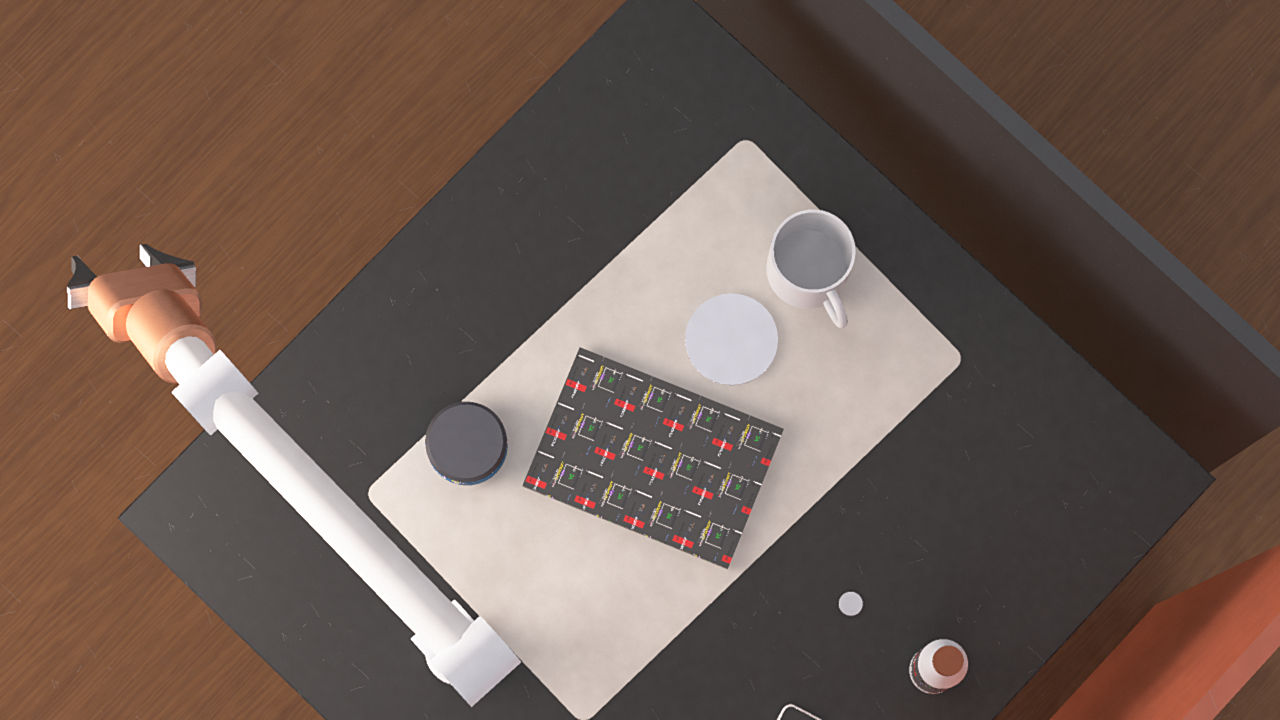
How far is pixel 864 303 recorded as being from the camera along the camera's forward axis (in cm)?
324.0

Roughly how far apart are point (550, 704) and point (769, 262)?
0.512 m

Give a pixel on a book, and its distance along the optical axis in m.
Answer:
(653, 458), 3.200 m

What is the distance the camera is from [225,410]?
272.1 centimetres

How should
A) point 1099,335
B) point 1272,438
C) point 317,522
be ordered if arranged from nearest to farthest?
point 317,522 < point 1099,335 < point 1272,438

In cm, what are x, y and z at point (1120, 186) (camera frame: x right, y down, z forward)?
(64.7, -23.4, 412.1)

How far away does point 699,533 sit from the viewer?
3.187 metres

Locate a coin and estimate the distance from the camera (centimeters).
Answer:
(850,603), 318.6 centimeters

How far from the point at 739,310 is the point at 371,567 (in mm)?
718

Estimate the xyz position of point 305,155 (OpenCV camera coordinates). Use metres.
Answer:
(-0.450, -0.275, 4.119)

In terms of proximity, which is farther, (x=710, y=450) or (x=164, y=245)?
(x=164, y=245)

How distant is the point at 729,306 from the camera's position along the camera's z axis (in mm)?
3234

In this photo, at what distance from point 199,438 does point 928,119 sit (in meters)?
0.851

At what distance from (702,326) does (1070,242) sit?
1.326 ft

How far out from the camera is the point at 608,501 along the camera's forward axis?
3.192 meters

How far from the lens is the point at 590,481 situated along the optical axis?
10.483ft

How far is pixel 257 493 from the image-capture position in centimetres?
320.2

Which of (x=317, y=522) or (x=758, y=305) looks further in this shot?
(x=758, y=305)

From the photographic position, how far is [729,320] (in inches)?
127.22
